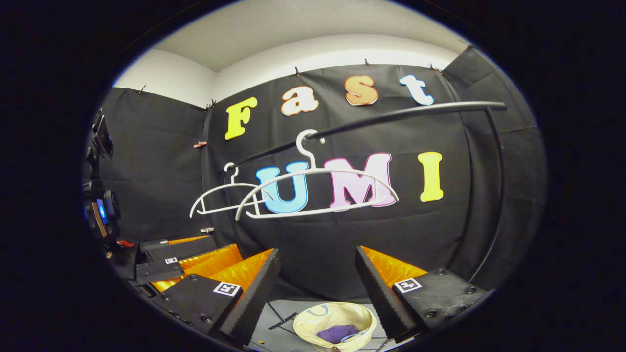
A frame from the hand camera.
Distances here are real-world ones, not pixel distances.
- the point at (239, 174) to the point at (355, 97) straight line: 33.7 inches
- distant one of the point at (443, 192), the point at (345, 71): the point at (345, 71)
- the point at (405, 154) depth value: 27.6 inches
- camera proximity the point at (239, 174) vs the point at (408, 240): the point at (408, 240)
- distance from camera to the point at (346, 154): 30.0 inches
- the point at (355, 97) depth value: 29.8 inches
